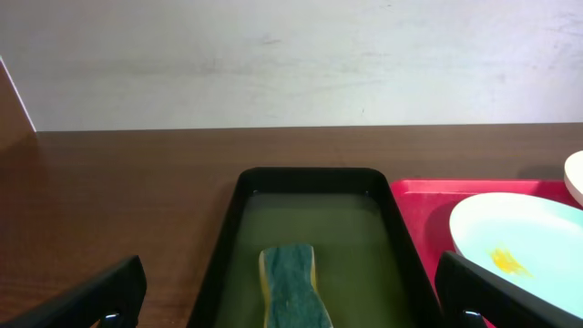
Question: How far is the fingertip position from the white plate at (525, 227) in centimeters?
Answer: 37.2

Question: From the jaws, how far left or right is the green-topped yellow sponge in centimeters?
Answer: right: 0.2

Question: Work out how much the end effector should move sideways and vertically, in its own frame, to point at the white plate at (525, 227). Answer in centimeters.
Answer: right: 27.3, down: 14.5

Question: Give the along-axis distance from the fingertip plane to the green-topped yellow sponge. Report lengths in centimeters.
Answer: 9.1

